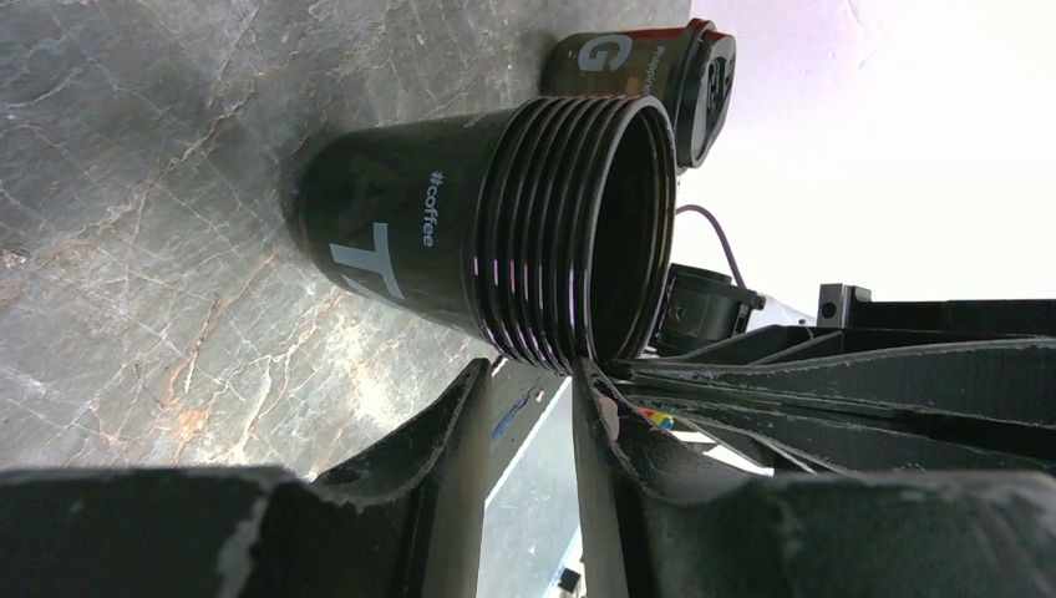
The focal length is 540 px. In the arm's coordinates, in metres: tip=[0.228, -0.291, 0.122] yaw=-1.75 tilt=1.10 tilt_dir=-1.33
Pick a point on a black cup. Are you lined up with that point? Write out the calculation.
Black cup: pixel (665, 62)
Going straight down, the gripper lands at: (257, 279)
Offset right in the image ≈ 0.208 m
Offset up in the image ≈ 0.060 m
Image right, in the arm's axes = (cos(yaw), sin(yaw)) = (cos(-1.75), sin(-1.75)) = (-0.178, -0.984)
Image up, in the arm's axes = (-sin(yaw), cos(yaw)) = (0.984, -0.178)
Move = offset right × image right + offset up × image up = 0.208 × (-0.178, -0.984) + 0.060 × (0.984, -0.178) = (0.022, -0.215) m
Target = tip + move = (0.228, -0.291) + (0.022, -0.215) = (0.250, -0.506) m
Distance to move = √(0.022² + (-0.215)²) = 0.216 m
Lined up (within 0.02 m)? 0.216 ≥ 0.02, so no
